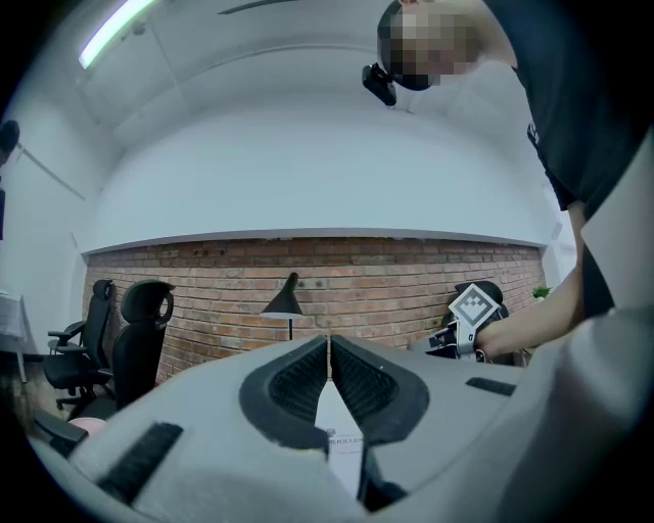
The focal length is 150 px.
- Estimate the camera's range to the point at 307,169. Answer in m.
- 0.762 m
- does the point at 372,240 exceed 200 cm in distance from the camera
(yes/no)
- No
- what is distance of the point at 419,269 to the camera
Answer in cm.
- 77.5 cm
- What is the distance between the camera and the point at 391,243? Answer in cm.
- 81.1 cm
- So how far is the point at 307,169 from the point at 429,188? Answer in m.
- 0.724 m
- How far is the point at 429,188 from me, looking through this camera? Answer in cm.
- 77.1 cm
